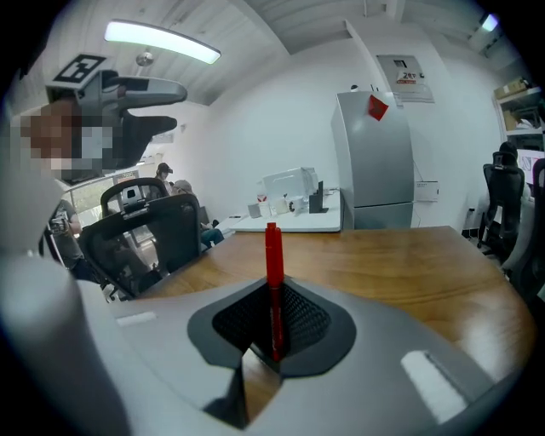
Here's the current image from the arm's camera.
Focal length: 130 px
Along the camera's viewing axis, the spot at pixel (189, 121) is 2.15 m out.
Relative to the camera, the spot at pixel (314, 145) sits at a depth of 1.31 m.
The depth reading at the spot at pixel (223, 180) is 2.19 m.
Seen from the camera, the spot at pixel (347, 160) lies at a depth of 0.81 m.
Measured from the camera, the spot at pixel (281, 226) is 0.56 m away.
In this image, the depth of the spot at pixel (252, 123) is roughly 1.55 m.
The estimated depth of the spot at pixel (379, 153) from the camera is 0.66 m.
